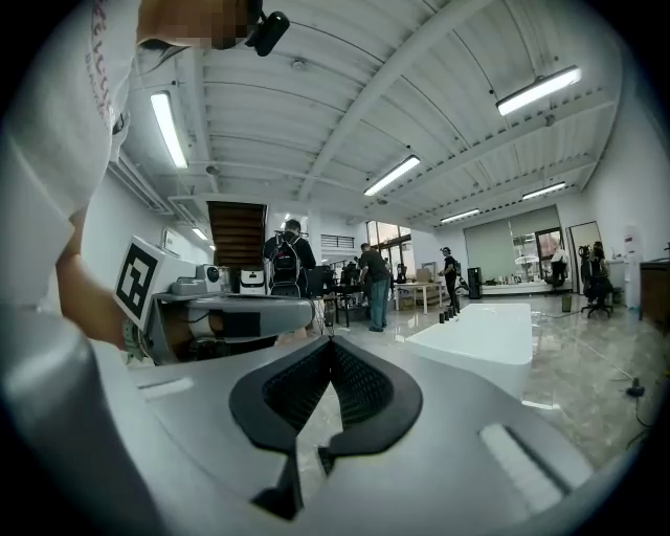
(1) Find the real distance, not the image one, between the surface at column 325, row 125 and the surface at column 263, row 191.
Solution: 1.77 metres
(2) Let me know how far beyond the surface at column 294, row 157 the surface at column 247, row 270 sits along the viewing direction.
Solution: 1.19 metres
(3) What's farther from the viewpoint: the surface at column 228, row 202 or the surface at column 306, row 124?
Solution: The surface at column 228, row 202
